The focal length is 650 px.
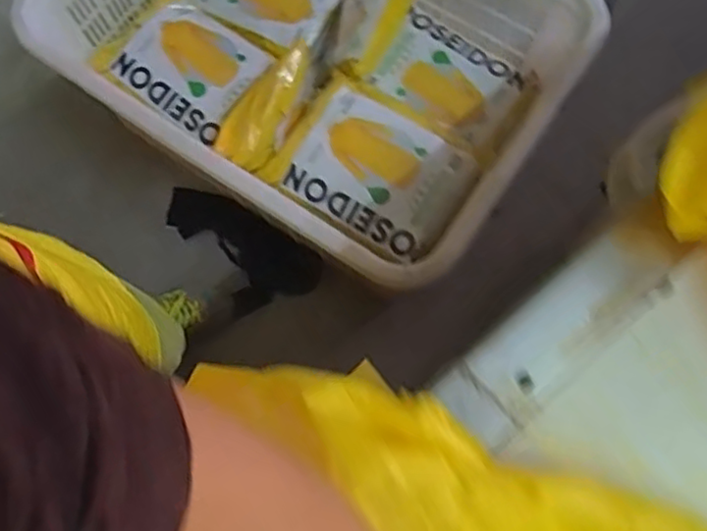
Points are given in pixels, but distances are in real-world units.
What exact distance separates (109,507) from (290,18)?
1164 millimetres

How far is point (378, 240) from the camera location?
1.038 m

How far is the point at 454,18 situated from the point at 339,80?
26.9 centimetres

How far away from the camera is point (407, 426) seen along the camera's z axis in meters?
0.372

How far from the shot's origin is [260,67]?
3.738 feet

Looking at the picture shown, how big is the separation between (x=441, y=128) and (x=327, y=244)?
35.5 cm

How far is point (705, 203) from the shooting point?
410 millimetres

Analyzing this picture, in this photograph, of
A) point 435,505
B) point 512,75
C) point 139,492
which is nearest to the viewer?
point 139,492

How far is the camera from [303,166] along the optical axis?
1.055 meters

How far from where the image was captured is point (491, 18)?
1.145 m

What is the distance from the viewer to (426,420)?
37.7 centimetres

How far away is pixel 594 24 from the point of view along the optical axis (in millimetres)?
997

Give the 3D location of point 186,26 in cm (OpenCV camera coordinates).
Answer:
(-30.1, -42.8, 113.7)

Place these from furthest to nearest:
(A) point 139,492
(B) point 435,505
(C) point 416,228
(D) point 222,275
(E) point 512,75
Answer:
(D) point 222,275
(E) point 512,75
(C) point 416,228
(B) point 435,505
(A) point 139,492

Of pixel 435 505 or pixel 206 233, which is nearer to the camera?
pixel 435 505

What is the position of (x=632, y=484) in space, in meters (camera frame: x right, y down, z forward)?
(0.165, 0.129, 0.397)

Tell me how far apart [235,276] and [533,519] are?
978mm

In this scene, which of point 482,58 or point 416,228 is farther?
point 482,58

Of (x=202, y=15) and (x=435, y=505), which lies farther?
(x=202, y=15)

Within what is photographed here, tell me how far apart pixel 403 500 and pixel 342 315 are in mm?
911

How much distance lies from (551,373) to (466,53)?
861 mm

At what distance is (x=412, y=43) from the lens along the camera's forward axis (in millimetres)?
1169

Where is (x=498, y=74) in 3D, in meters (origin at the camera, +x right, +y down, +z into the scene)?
(0.258, -0.343, 1.153)
